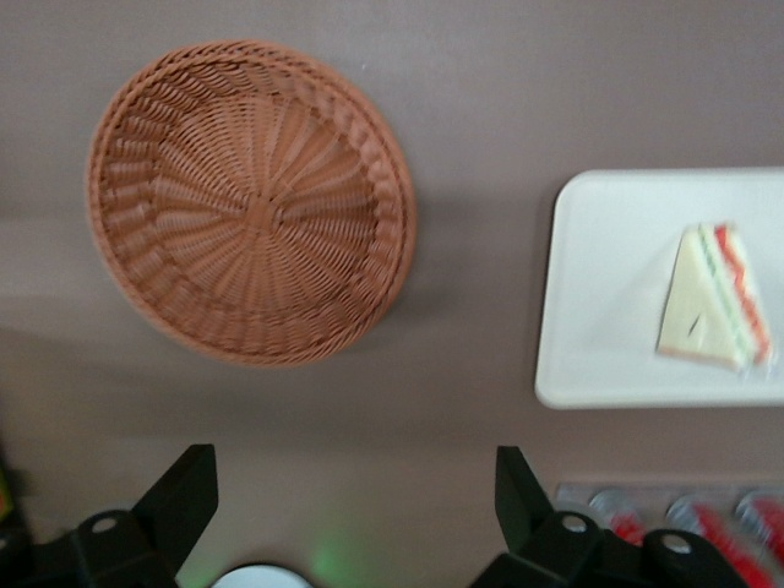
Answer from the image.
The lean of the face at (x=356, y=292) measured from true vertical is 36°.
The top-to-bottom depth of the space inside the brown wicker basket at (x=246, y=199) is 47 millimeters.
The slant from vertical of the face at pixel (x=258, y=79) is 30°.
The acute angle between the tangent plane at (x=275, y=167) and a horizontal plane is 3°.
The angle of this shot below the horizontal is 69°.
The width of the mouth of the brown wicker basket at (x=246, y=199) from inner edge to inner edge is 273 millimeters.
